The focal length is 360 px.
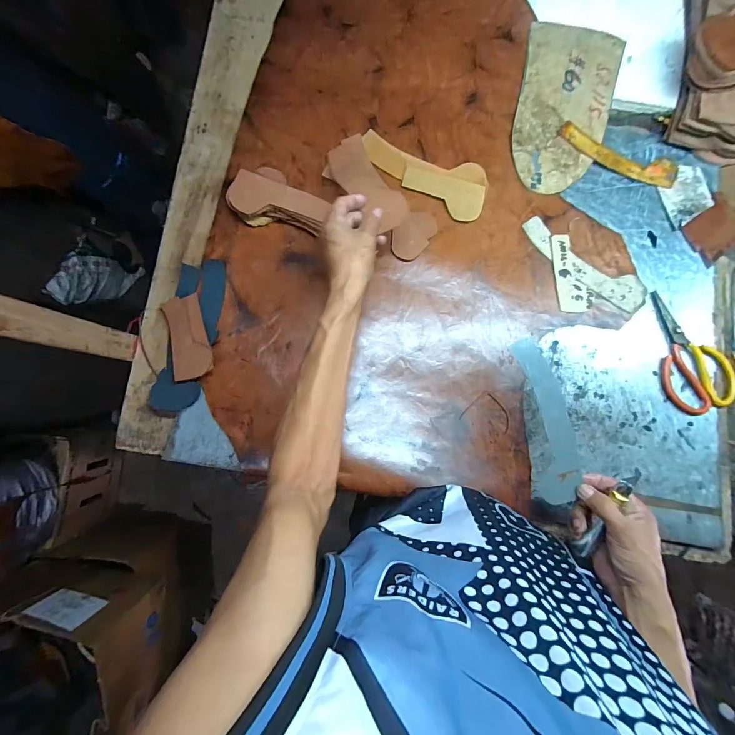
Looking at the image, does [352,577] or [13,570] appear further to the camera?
[13,570]

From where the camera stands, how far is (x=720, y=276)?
560mm

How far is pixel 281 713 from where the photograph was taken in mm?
161

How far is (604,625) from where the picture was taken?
282 millimetres

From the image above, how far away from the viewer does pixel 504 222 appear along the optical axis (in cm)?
55.0

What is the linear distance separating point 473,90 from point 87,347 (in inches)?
26.35

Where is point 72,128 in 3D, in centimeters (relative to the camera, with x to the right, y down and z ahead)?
(-91.2, -73.8, 111.0)

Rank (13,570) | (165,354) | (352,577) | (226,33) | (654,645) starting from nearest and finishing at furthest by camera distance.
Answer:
(352,577) < (654,645) < (165,354) < (226,33) < (13,570)

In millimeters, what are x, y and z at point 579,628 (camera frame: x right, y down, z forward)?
(161, 198, 273)

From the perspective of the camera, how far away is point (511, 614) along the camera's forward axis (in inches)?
10.52

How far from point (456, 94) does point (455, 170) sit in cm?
13.4

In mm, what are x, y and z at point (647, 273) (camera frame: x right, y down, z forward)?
(433, -146, 557)

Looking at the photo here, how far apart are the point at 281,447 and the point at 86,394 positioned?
3.779ft

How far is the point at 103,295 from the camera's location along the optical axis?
1317 mm

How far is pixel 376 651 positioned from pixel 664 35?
3.081 ft

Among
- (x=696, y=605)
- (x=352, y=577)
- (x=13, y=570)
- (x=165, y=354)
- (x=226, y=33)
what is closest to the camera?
(x=352, y=577)

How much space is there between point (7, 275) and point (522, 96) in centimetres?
129.7

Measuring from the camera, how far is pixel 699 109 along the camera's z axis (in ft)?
1.76

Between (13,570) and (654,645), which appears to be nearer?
(654,645)

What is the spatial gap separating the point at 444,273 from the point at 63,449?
1.23 meters

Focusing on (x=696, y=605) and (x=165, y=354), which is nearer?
(x=165, y=354)

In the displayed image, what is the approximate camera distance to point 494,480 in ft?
1.60

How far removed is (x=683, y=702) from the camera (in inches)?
10.20
